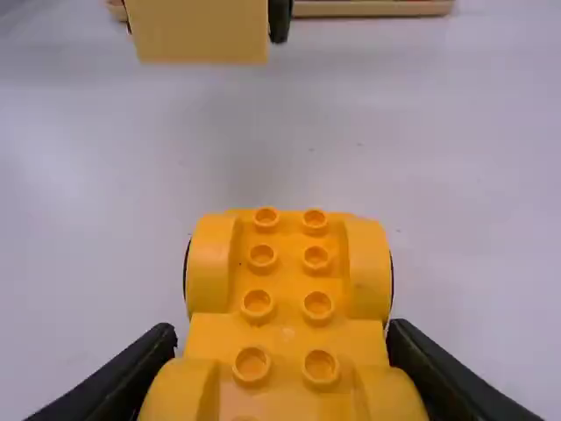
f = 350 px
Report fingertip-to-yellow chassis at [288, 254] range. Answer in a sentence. From the fingertips, the distance to the yellow chassis at [288, 254] comes to 24 mm.
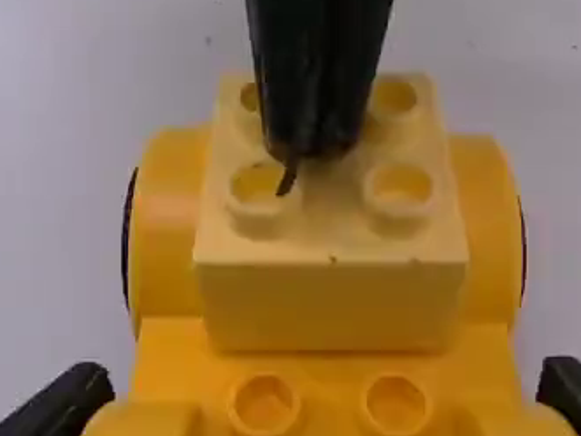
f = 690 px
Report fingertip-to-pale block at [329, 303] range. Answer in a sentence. From the fingertips, the distance to the pale block at [329, 303] comes to 17 mm.
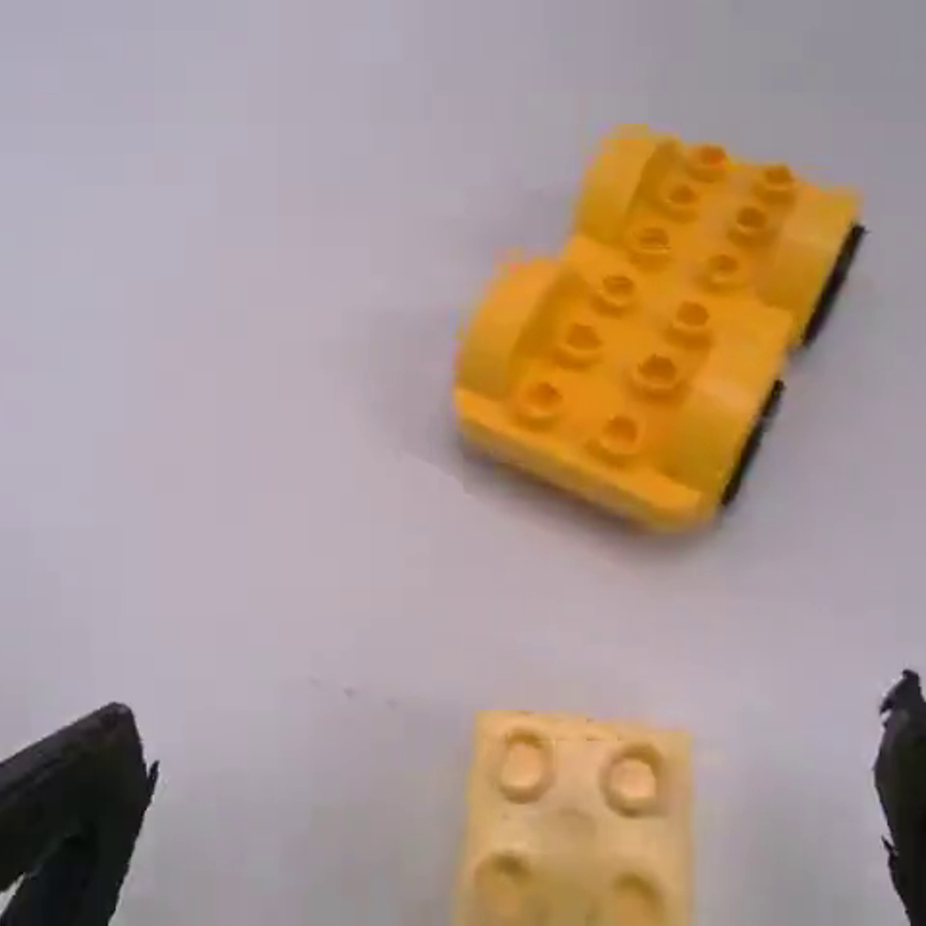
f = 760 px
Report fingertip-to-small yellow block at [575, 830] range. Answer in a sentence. From the fingertips, the distance to the small yellow block at [575, 830] comes to 19 mm.
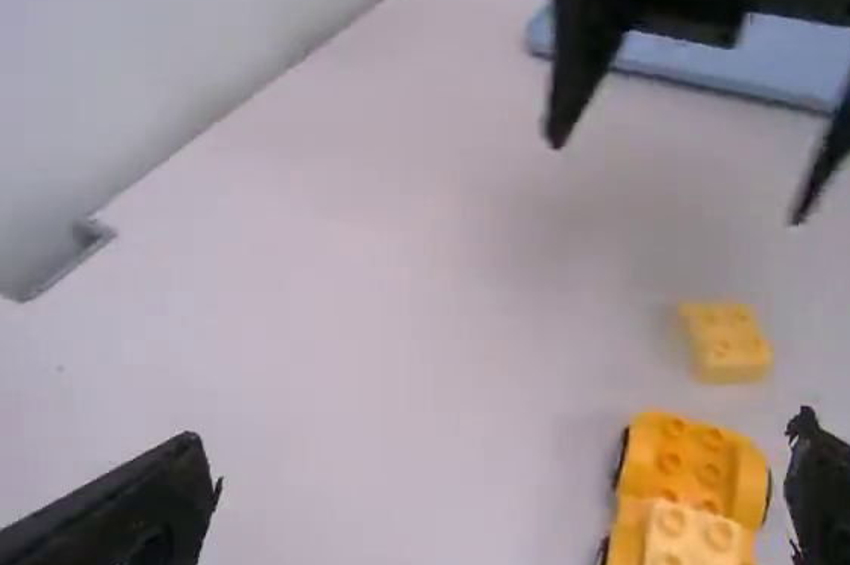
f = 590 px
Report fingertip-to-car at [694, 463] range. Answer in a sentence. From the fingertips, the distance to the car at [694, 463] comes to 180 mm.
